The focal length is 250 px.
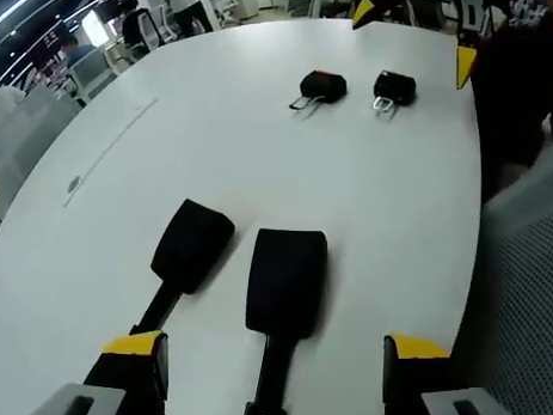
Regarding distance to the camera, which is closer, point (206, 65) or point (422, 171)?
point (422, 171)

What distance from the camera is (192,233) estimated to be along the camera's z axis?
195 millimetres

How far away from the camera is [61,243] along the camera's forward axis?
0.28 m

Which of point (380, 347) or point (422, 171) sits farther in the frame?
point (422, 171)

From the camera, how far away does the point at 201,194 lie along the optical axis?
25.7cm

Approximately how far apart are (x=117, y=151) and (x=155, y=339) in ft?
1.26

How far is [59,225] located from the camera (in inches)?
12.05

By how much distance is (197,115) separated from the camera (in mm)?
350

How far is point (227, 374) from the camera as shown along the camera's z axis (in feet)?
0.51

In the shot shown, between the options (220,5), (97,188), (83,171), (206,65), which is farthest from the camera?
(220,5)

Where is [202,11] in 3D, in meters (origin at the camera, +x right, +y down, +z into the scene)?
(-0.922, -2.508, 2.413)

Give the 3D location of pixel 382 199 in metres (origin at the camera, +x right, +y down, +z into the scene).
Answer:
(0.092, -0.008, 0.207)

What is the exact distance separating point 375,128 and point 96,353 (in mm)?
385

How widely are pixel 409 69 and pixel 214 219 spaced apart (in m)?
0.36

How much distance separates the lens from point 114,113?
1.579 ft

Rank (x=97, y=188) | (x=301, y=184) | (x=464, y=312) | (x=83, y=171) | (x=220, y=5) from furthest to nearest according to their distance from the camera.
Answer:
(x=220, y=5) > (x=83, y=171) > (x=97, y=188) > (x=301, y=184) > (x=464, y=312)

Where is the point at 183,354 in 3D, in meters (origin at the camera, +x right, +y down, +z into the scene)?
(-0.074, 0.118, 0.169)

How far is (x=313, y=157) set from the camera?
250mm

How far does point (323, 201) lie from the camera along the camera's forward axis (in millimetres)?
219

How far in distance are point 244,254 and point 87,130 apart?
1.881 feet

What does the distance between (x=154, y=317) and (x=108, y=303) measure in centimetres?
7.5

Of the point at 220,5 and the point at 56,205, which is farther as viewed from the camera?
the point at 220,5

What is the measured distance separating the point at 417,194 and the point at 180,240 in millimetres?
207
